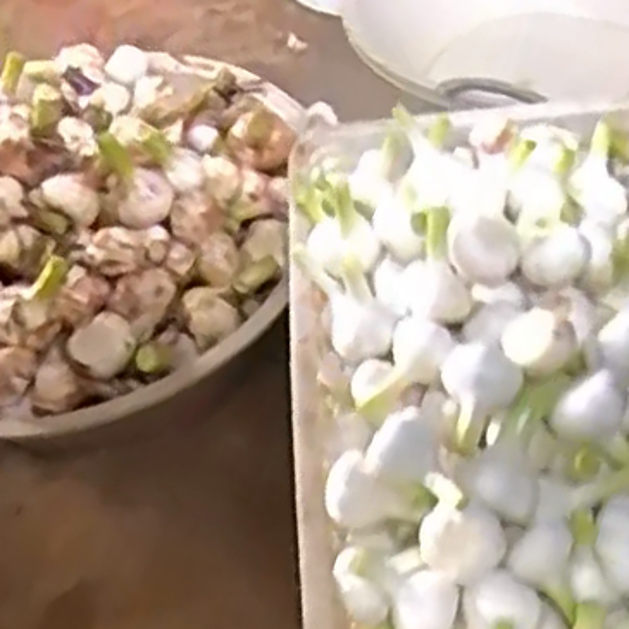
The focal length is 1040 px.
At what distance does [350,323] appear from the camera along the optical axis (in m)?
0.72

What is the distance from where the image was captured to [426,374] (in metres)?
0.68

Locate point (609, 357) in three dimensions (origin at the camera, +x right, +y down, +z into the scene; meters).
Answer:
(0.191, 0.028, 0.663)

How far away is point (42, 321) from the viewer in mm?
900

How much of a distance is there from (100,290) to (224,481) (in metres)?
0.21

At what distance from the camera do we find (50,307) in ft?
2.98

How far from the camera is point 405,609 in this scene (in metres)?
0.61

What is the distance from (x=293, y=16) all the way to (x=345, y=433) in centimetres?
102.1

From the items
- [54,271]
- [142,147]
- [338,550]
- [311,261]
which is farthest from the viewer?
[142,147]

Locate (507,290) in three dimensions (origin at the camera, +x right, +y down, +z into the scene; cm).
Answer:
(13.5, -1.7, 71.8)

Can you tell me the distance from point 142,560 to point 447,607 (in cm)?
44.2

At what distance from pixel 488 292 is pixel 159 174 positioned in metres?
0.39

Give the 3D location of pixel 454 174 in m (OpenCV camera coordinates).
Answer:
(0.113, -0.113, 0.832)

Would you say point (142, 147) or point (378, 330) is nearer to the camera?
point (378, 330)

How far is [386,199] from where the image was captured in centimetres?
84.0

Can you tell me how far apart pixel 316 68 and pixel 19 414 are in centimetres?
78.5

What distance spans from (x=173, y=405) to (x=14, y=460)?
176mm

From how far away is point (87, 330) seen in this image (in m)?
0.92

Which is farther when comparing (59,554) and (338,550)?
(59,554)

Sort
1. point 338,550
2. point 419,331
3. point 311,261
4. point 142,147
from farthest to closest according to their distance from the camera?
point 142,147
point 311,261
point 419,331
point 338,550

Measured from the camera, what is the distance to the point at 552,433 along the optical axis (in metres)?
0.65

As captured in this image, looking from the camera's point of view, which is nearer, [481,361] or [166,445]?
[481,361]

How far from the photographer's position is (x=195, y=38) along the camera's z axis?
1650 millimetres
